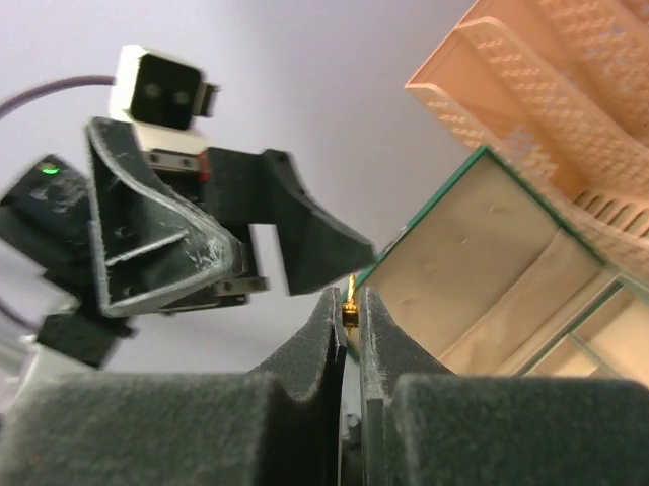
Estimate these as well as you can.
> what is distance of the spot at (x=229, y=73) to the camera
64.4cm
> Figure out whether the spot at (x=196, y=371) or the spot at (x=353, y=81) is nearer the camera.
The spot at (x=353, y=81)
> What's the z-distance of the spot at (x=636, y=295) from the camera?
35.9cm
